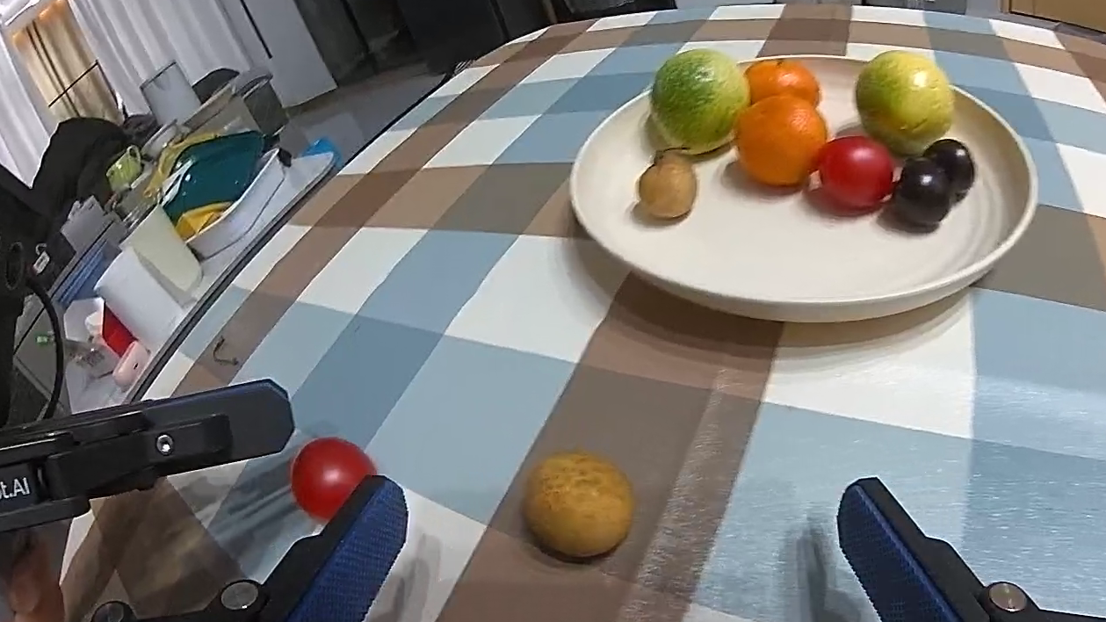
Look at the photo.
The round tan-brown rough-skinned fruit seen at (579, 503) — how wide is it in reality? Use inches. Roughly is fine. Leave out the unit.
1

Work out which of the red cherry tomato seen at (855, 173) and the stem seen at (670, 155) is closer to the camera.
red cherry tomato

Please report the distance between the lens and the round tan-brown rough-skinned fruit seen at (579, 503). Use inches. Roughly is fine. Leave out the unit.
5

